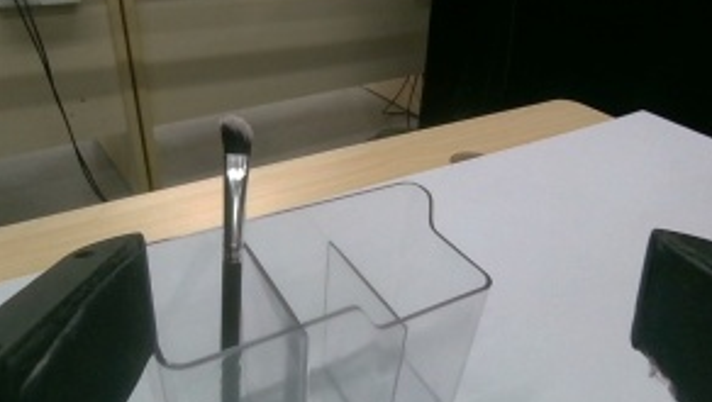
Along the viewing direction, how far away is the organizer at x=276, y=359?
16.2 cm
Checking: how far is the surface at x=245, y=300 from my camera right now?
19.8 cm
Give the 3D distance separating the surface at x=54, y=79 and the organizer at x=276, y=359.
134.0 cm
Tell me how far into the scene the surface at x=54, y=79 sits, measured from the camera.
125.4 cm
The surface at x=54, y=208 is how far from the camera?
149.4 cm
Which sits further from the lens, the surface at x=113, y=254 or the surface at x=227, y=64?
the surface at x=227, y=64
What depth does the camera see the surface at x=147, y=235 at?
38.9 cm
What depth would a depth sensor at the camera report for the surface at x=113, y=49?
131.0 cm
